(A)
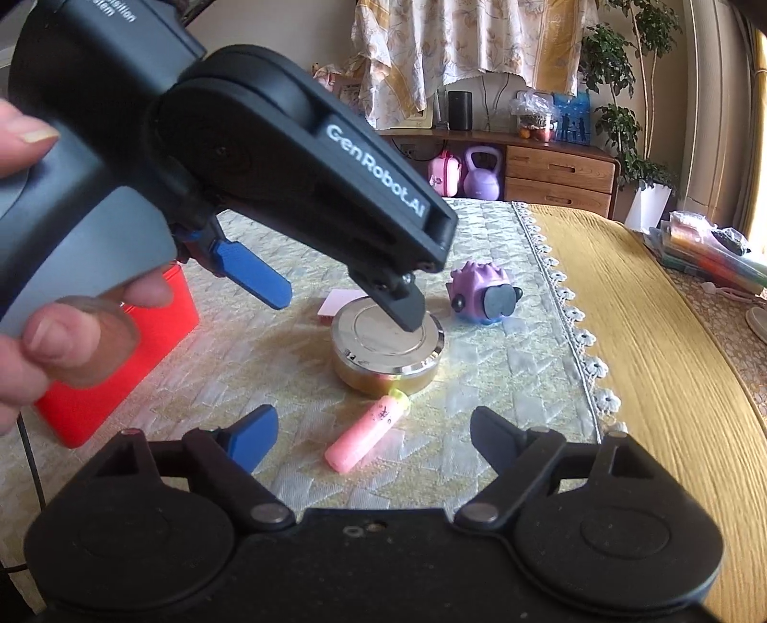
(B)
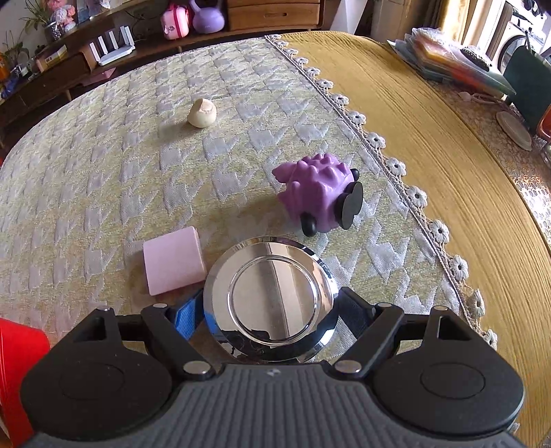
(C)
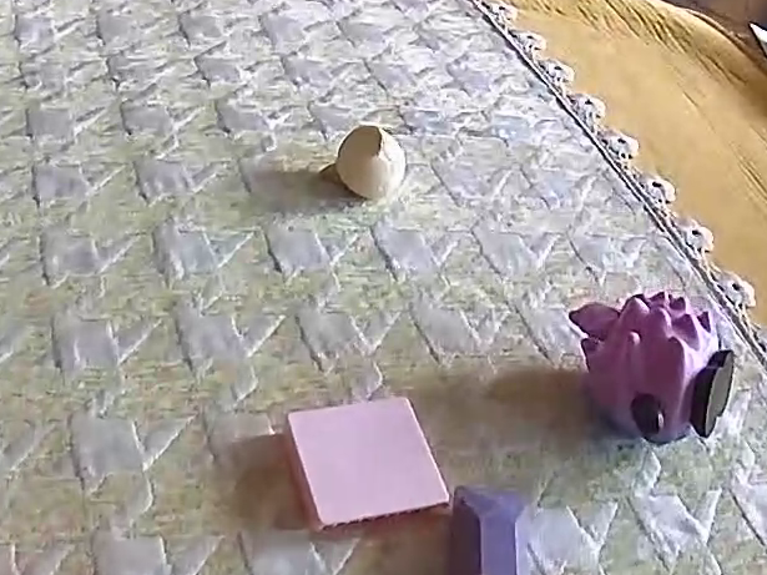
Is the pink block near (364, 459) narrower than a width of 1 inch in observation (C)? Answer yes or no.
No.

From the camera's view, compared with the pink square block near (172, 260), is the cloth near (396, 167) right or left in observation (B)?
Right.

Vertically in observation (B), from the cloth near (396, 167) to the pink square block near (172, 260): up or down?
Down.

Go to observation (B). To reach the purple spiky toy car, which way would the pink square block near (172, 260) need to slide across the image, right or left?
Right.

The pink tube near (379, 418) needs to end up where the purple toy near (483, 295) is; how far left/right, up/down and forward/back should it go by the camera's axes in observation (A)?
3.1 inches right, 2.9 inches up, 2.4 inches forward.

